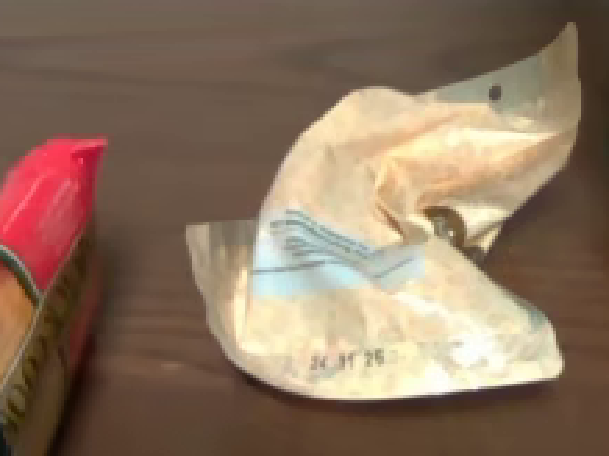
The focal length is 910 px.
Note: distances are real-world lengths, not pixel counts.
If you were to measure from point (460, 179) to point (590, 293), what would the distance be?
71 millimetres

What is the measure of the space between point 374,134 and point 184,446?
140 mm

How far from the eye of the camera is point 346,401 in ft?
1.070

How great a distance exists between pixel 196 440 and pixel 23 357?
6.9 centimetres

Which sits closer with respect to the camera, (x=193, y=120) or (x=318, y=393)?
(x=318, y=393)

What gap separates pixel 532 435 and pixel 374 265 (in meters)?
0.079

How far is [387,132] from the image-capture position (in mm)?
371

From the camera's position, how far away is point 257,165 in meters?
0.450

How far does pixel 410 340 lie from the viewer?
29.8 centimetres

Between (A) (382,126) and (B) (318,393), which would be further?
(A) (382,126)

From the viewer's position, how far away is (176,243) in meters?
0.405

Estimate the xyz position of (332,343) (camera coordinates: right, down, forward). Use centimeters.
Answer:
(1.1, 3.8, 31.0)

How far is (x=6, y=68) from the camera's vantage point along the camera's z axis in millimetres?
541

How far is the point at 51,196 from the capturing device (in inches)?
12.11

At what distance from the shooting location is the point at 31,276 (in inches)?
11.37

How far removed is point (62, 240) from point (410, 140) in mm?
140

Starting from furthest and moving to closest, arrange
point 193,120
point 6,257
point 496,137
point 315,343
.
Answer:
point 193,120
point 496,137
point 315,343
point 6,257

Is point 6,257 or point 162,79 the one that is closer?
point 6,257

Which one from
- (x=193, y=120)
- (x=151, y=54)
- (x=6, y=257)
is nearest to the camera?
(x=6, y=257)

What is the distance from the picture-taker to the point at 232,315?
324 mm

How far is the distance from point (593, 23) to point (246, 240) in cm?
34.4

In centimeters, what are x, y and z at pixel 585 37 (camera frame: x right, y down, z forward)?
(17.8, -12.0, 54.7)

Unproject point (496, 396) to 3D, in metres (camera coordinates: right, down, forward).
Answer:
(0.069, 0.060, 0.323)
